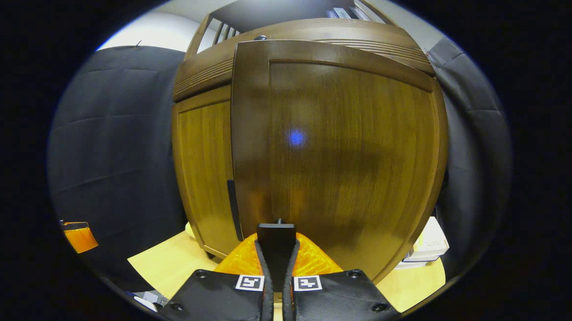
[INFO] the spot at (297, 246) camera distance: 0.098 m.
[INFO] the spot at (324, 109) depth: 0.116 m.
[INFO] depth of the spot at (342, 136): 0.119 m.
[INFO] true distance the spot at (345, 96) to the spot at (316, 104): 0.026 m.
[INFO] the spot at (362, 219) observed depth: 0.133 m.
[INFO] the spot at (297, 246) → the spot at (391, 102) length: 0.154 m.
